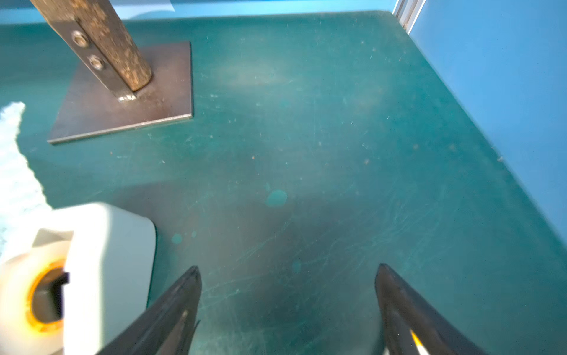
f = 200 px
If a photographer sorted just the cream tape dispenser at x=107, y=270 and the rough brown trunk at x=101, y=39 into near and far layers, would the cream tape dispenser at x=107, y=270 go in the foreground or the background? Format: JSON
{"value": "the foreground"}
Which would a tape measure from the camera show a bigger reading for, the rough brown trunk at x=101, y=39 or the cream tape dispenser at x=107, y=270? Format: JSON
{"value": "the rough brown trunk"}
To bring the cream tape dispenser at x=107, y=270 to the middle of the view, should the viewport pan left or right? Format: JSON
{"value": "left"}
